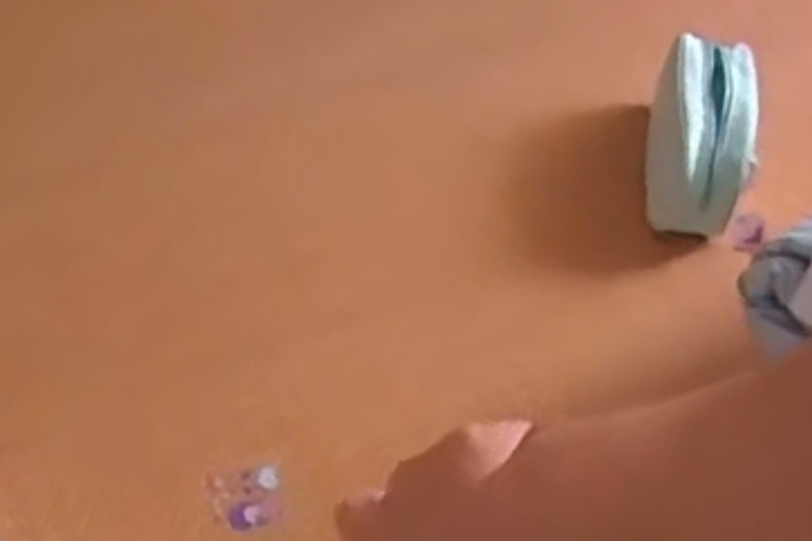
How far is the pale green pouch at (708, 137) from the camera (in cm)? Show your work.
Endpoints: (712, 40), (690, 239)
Physical size: about 17.4 cm
Apparent size = sqrt((712 - 690)^2 + (239 - 40)^2) = 200 px
Focal length: about 1270 px
Depth = focal length * physical size / apparent size = 1270 * 17.4 / 200 = 110.5 cm
